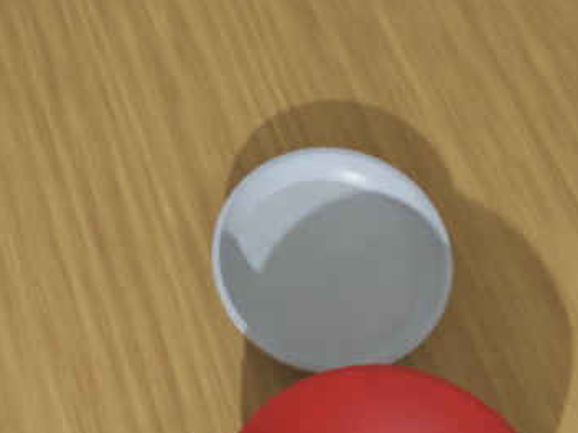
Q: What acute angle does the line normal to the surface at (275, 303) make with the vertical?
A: 0 deg
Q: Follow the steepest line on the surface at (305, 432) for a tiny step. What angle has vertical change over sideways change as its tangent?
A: 51 deg
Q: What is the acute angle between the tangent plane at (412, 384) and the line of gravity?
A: 12 deg
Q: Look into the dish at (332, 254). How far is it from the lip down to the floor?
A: 16 millimeters
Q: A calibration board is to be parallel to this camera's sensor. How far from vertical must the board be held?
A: 66 deg
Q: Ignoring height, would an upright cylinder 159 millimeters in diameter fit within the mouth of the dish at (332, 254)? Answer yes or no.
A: no
